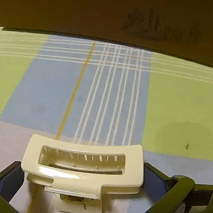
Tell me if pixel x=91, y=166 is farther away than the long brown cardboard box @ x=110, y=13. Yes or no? no
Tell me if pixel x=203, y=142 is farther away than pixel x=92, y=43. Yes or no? no
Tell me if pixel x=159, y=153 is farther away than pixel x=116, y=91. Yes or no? no
